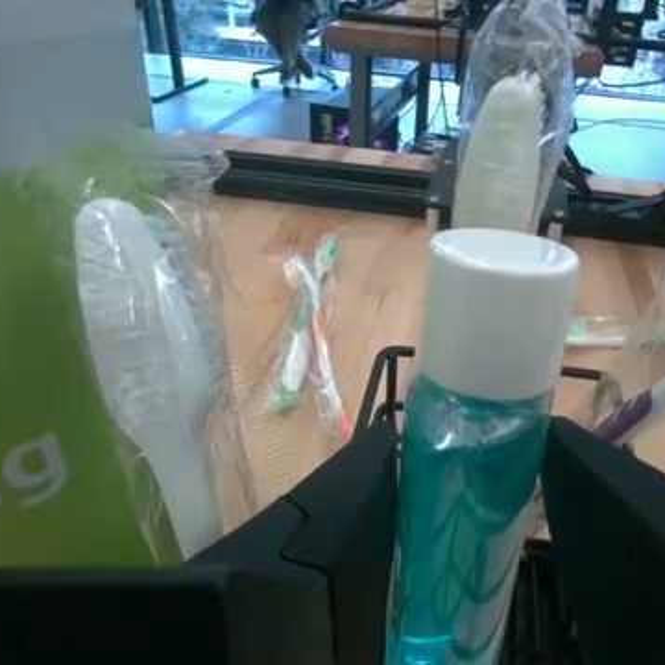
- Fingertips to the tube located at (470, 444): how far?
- 2.0 centimetres
